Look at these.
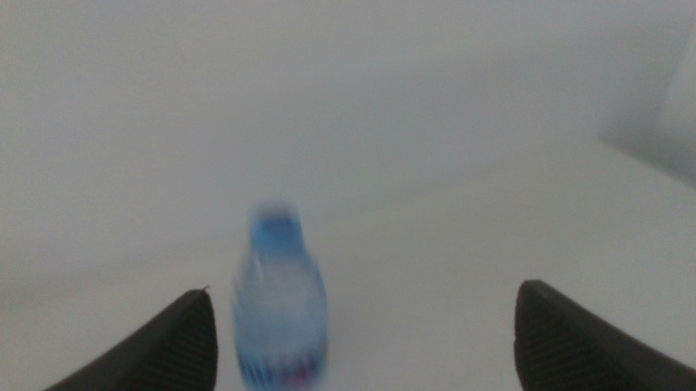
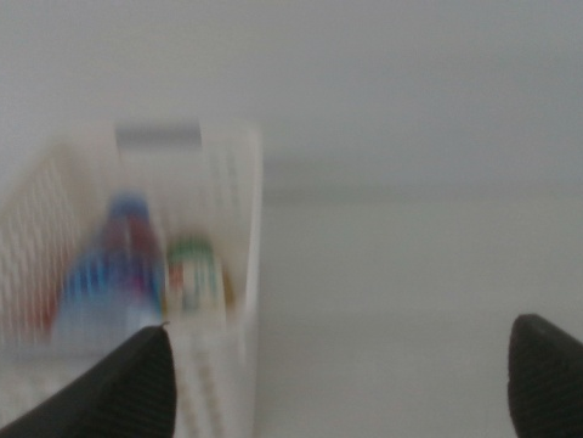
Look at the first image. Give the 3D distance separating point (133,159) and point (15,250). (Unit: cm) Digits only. 12.9
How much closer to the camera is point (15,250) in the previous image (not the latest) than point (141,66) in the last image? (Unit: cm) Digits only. 12.3
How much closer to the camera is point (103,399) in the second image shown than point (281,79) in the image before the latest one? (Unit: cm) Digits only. 38.2
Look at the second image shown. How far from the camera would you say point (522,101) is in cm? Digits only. 58.6
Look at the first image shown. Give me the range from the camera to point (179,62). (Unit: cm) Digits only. 41.8
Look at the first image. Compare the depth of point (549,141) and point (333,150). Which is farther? point (549,141)
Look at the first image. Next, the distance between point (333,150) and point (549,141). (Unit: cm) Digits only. 35.4
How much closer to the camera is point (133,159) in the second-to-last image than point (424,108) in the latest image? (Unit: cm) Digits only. 14.7
